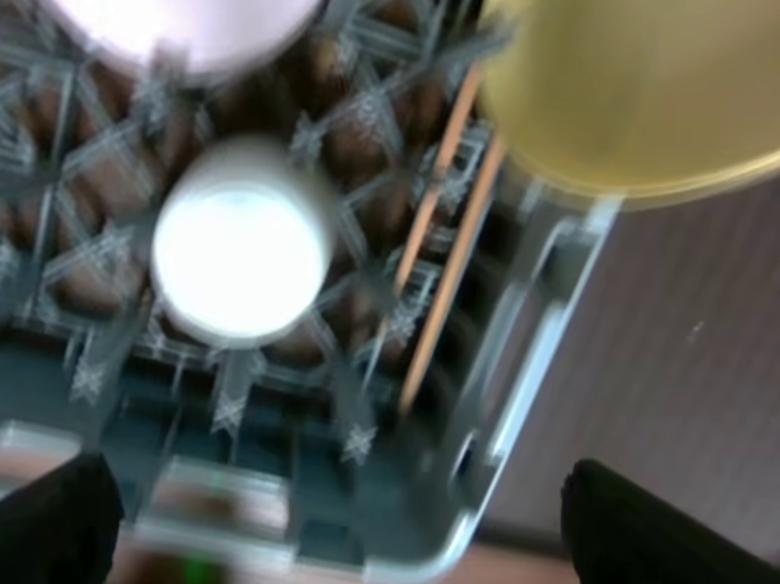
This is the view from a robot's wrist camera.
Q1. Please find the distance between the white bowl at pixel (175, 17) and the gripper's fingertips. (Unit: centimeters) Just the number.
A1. 16

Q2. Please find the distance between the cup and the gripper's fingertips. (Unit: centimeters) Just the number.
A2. 10

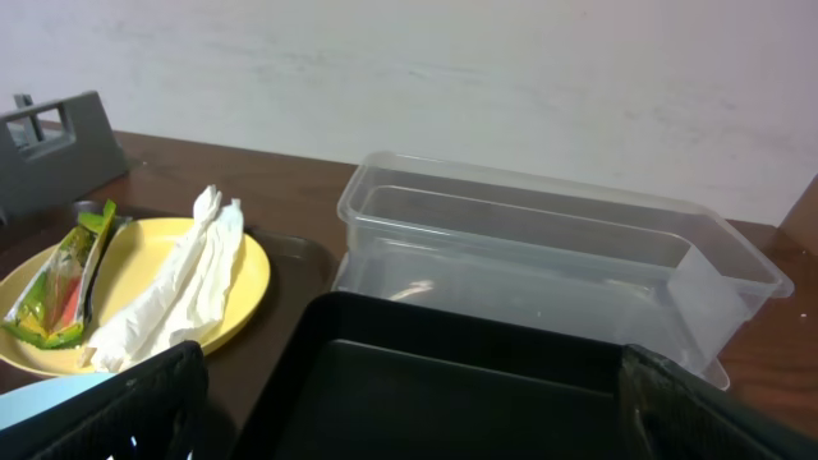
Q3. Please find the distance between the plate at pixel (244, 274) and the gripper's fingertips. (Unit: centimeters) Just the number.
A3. 29

